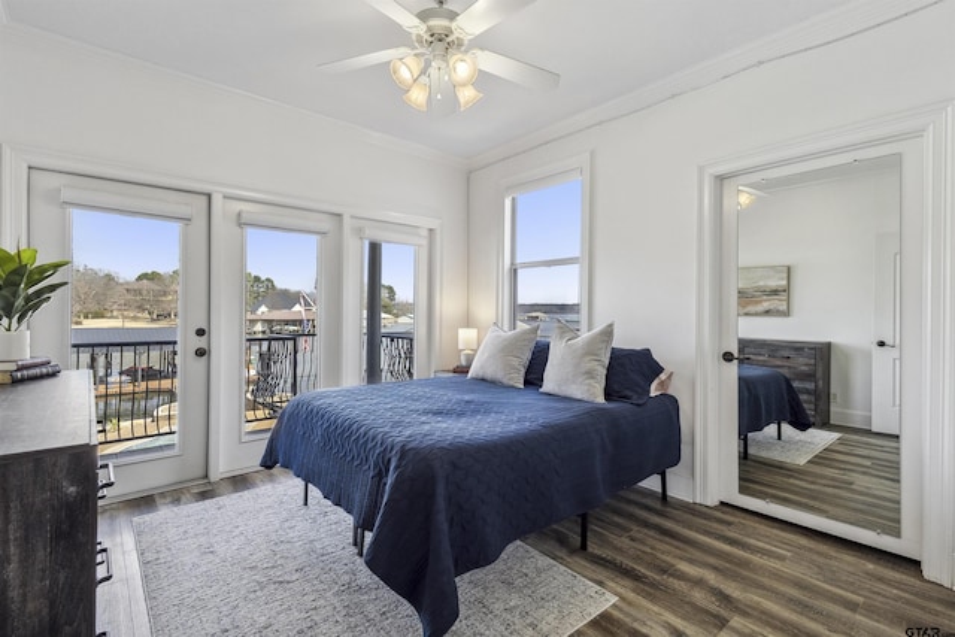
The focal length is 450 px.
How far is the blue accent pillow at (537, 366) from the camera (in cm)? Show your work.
Edge pixels: (542, 339), (532, 386)
Physical size ≈ 34.2 cm
Apparent size = √((542 − 532)² + (386 − 339)²) = 48 px
Depth = focal length × physical size ÷ apparent size = 450 × 34.2 ÷ 48 = 320.6 cm
